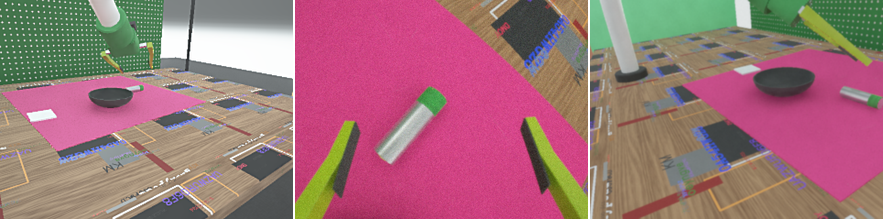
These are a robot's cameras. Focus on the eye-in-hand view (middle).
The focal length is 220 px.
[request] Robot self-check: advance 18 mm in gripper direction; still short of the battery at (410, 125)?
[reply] Yes.
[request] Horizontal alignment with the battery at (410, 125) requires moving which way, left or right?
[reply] Left.
